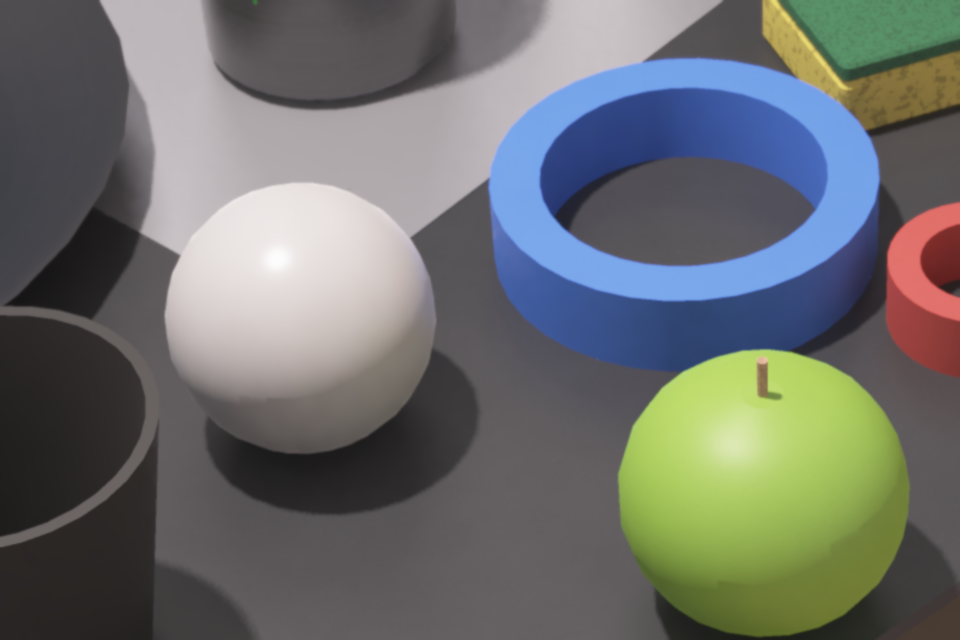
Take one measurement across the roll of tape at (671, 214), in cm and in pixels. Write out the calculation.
Physical size ≈ 10.0 cm
Edges: (492, 229), (878, 198)
Apparent size = √((878 - 492)² + (229 - 198)²) = 387 px
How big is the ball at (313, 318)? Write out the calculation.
Physical size ≈ 6.6 cm
Edges: (165, 318), (435, 318)
Apparent size = 435 - 165 = 270 px
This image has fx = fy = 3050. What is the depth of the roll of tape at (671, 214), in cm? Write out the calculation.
Depth = focal length × physical size / apparent size = 3050 × 10.0 / 387 = 78.8 cm
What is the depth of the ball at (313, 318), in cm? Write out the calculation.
Depth = focal length × physical size / apparent size = 3050 × 6.6 / 270 = 74.6 cm
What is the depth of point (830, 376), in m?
0.691
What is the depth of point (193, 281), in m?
0.735
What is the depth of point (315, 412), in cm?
73.1
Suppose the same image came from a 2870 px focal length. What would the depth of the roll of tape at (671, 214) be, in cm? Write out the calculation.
Depth = focal length × physical size / apparent size = 2870 × 10.0 / 387 = 74.2 cm
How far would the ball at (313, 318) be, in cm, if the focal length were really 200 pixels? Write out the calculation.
Depth = focal length × physical size / apparent size = 200 × 6.6 / 270 = 4.9 cm
